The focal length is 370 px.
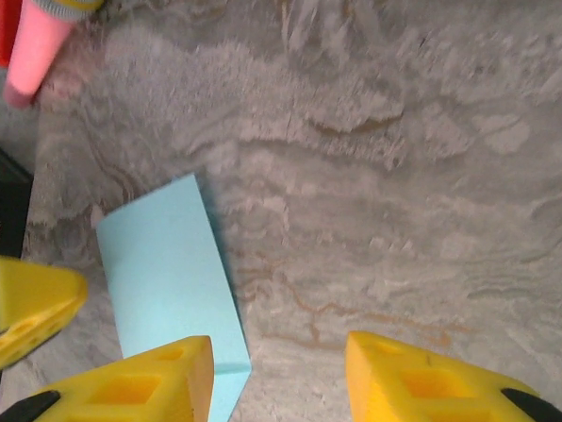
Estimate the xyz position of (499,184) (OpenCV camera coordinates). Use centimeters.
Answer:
(6.8, -0.8, 11.6)

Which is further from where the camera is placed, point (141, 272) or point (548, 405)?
point (141, 272)

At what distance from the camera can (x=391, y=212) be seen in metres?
0.136

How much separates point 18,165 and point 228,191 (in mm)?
295

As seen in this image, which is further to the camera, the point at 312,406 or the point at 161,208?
the point at 161,208

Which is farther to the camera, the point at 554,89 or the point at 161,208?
the point at 161,208

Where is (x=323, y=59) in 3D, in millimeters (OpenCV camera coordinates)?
(18, -63, 154)

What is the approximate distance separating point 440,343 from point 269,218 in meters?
0.086

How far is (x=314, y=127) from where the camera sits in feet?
0.513

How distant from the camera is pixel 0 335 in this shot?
164mm

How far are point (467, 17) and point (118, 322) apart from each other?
0.255m

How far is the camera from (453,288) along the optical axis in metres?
0.123

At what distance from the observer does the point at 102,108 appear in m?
0.264

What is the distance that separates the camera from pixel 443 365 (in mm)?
72

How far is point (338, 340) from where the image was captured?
0.149 metres

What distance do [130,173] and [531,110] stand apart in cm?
21.8

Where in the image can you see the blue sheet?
(166, 269)

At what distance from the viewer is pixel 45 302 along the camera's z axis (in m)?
0.178
